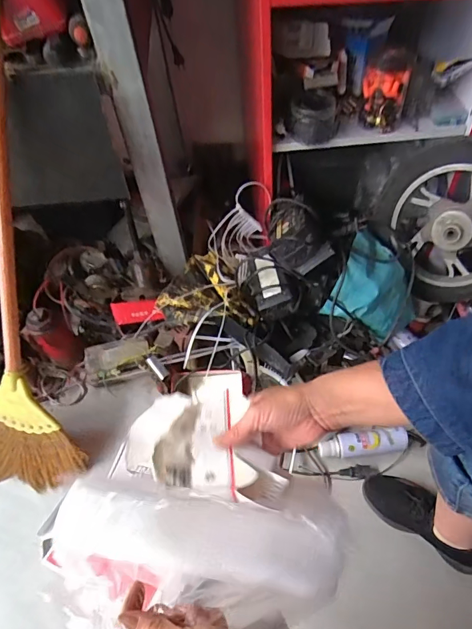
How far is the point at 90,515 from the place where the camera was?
342 millimetres

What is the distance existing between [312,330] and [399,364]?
0.59 metres

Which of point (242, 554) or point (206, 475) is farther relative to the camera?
point (206, 475)

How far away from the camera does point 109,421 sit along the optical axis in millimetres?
985

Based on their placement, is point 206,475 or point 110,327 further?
point 110,327

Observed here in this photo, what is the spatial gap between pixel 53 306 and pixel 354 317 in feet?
2.54

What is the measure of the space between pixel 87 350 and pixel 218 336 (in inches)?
12.38

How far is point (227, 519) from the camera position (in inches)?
14.23

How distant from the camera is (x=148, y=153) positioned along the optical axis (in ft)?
2.83

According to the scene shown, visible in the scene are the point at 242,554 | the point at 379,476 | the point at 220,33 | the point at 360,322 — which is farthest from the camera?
the point at 220,33

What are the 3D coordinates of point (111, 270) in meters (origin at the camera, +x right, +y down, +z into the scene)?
(-0.330, -0.103, 1.228)

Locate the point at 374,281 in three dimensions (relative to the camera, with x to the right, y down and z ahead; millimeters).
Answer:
(296, -64, 893)

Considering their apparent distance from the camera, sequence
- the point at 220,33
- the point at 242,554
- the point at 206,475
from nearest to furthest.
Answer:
1. the point at 242,554
2. the point at 206,475
3. the point at 220,33

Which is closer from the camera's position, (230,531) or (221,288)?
(230,531)

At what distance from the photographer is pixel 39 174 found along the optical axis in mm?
799

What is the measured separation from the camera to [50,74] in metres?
0.75

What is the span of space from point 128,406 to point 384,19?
3.107 ft

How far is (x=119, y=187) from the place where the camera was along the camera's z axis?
0.86m

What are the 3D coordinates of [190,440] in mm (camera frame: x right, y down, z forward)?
(-46, 133, 427)

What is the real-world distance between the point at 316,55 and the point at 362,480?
2.736ft

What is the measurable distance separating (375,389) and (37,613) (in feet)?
2.49

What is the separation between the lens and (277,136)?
887mm

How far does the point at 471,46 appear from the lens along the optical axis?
1077 mm
